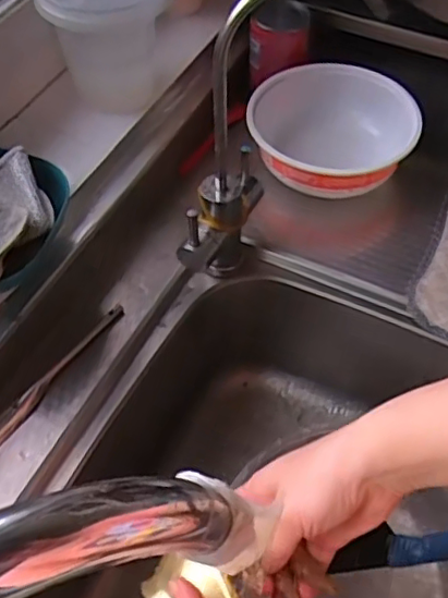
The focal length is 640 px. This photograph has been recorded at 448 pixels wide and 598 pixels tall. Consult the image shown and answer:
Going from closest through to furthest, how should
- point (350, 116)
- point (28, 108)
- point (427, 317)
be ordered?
point (427, 317)
point (28, 108)
point (350, 116)

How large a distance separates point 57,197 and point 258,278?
204mm

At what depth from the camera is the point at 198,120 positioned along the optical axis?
2.080ft

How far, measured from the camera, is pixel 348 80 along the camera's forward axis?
70.4 centimetres

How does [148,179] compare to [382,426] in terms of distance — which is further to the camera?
[148,179]

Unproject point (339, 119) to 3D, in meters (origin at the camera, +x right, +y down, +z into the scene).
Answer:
(0.130, -0.203, 0.713)

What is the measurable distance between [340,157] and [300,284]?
177 millimetres

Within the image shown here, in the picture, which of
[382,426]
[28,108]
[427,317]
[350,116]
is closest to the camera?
[382,426]

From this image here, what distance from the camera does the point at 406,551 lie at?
561 mm

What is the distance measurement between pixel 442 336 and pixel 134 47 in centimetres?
38.4

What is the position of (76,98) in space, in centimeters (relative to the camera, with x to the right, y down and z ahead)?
(-14.7, -20.1, 63.5)

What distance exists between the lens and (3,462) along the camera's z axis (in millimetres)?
506

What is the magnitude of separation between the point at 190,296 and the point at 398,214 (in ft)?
0.826

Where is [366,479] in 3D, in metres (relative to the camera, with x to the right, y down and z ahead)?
(0.083, 0.105, 0.370)

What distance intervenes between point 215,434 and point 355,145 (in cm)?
36.6

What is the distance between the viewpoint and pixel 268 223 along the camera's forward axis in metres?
0.717

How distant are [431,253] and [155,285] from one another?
0.270m

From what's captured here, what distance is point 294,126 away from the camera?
70.5 cm

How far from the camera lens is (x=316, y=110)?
0.712m

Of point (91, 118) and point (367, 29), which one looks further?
point (367, 29)

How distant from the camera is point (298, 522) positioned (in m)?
0.375

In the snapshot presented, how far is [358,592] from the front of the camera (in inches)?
23.75

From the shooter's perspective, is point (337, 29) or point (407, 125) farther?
point (337, 29)
